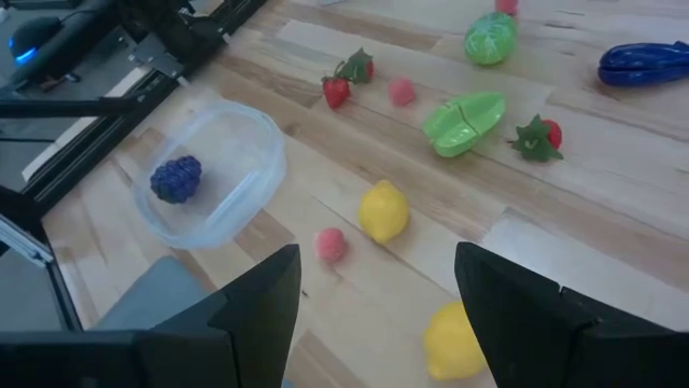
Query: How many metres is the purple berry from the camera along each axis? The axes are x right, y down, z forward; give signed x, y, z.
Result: [-0.195, -0.020, 0.400]
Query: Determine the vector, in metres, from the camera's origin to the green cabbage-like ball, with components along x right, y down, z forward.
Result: [0.142, -0.158, 0.341]
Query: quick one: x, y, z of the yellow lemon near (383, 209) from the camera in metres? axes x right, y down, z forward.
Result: [0.031, 0.011, 0.289]
